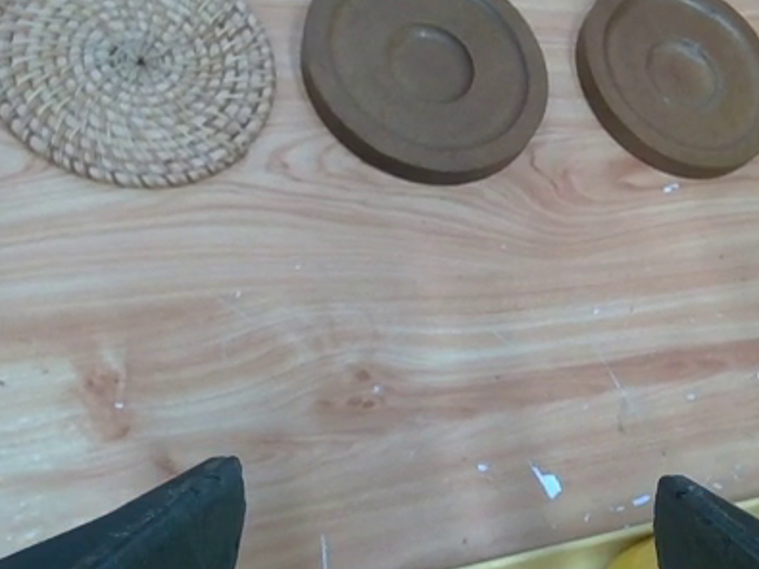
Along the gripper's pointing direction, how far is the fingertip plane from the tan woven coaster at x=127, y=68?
0.198 m.

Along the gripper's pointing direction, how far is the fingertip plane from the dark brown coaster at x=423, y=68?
0.235 m.

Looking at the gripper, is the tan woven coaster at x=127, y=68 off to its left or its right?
Left.

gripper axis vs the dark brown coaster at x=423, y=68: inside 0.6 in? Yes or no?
No.

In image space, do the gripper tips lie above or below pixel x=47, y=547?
Above.

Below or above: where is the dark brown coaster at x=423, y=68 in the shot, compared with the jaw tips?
Above.

